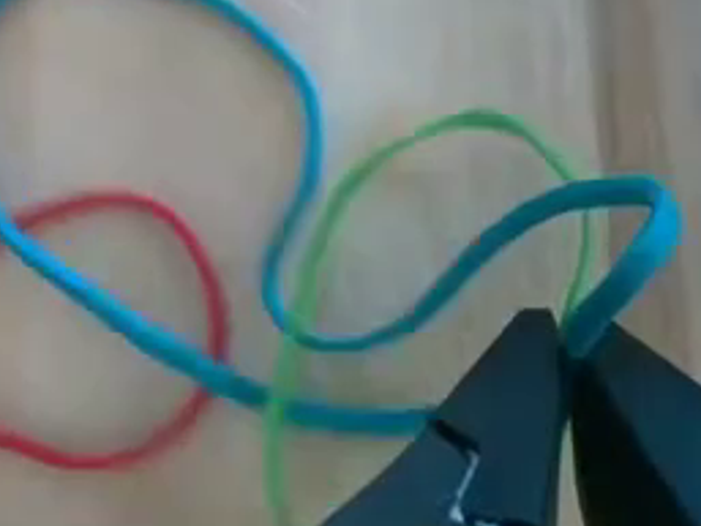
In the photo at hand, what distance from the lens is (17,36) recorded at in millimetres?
144

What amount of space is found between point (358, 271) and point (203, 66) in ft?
0.132

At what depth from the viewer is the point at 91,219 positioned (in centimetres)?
14.0

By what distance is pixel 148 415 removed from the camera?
0.444 ft

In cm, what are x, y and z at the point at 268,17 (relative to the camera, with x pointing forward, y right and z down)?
(14.2, -1.2, -3.9)

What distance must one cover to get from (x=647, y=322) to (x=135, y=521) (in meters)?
0.080

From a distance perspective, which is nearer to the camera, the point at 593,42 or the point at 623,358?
the point at 623,358

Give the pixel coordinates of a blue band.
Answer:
[658,224]

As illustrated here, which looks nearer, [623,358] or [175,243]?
[623,358]

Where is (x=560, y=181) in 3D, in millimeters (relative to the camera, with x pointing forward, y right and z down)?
(136, 33, -13)

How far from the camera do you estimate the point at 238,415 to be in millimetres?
135

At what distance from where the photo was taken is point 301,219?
138 millimetres

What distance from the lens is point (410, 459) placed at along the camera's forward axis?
7.0 cm

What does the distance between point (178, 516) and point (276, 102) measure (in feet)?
0.205

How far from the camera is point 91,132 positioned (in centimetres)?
14.1

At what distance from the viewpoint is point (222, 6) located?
0.465ft

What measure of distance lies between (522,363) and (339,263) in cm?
5.3
